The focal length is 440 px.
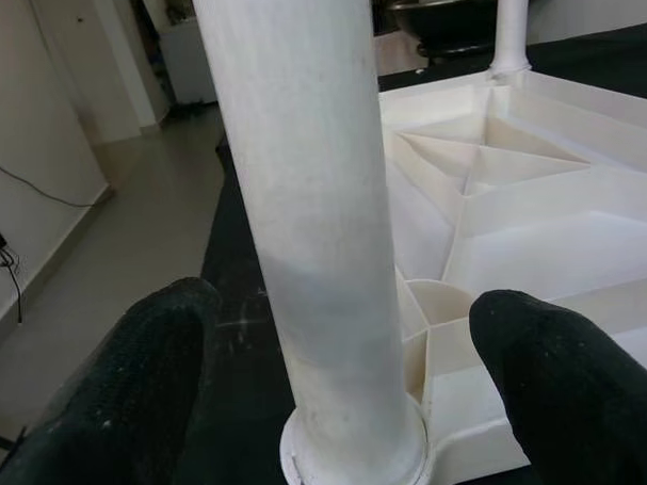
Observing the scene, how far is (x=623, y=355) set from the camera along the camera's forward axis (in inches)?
2.69

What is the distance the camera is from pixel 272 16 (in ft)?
0.242

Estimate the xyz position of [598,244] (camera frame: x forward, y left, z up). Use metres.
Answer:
(0.269, -0.170, -0.001)

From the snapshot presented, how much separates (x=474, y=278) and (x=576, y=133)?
0.734ft

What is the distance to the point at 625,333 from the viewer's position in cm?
20.4

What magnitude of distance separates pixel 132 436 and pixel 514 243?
271mm

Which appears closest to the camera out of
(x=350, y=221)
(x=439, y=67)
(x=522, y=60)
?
(x=350, y=221)

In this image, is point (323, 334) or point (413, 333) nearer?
point (323, 334)

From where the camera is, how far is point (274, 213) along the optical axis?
0.293ft

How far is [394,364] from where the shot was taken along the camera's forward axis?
0.119 m

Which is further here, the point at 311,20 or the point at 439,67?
the point at 439,67

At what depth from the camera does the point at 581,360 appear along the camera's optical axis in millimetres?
69

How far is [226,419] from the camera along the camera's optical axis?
20.8 cm

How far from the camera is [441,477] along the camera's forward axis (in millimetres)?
156

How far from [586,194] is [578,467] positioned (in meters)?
0.273

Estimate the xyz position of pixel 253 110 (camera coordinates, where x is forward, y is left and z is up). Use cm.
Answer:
(8.3, 1.3, 2.5)

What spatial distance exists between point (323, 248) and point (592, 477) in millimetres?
58

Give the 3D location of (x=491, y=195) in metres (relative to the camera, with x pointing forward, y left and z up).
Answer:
(0.298, -0.115, 0.032)

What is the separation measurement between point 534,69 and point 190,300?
2.280ft

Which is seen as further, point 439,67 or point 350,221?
point 439,67

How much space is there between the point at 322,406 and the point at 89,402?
0.231 feet

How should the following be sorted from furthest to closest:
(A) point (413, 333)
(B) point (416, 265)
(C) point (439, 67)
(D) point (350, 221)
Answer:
(C) point (439, 67), (B) point (416, 265), (A) point (413, 333), (D) point (350, 221)

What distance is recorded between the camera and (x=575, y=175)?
293 mm
